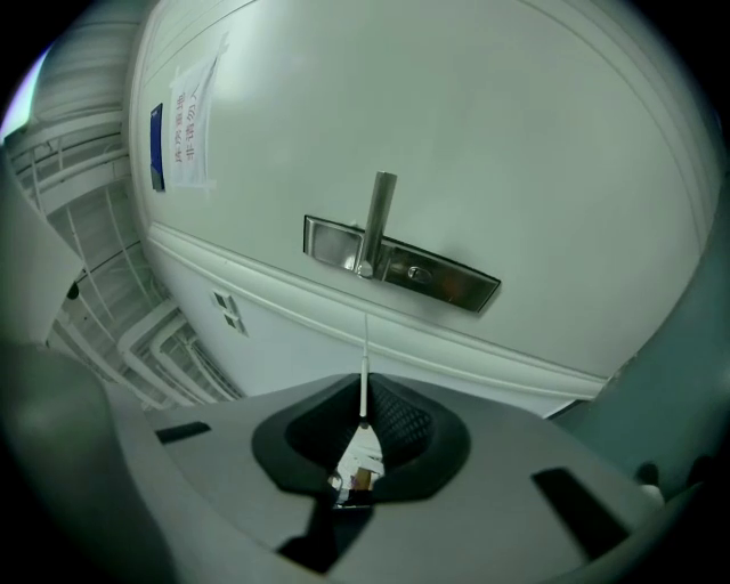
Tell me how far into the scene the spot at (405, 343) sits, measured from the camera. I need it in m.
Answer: 0.346 m
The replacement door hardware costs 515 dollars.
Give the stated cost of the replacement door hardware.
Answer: 515 dollars
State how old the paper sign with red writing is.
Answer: Can't tell from the photo.
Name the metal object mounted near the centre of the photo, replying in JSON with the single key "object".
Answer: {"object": "door handle"}
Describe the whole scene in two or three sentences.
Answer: A fisheye view shows a pale door with a metal lever handle on a long plate, and a paper sign with red writing taped to it. Light switches are on the wall beside the door, and pipes or ducts run along the ceiling at the left. A grey and black device fills the bottom of the view.
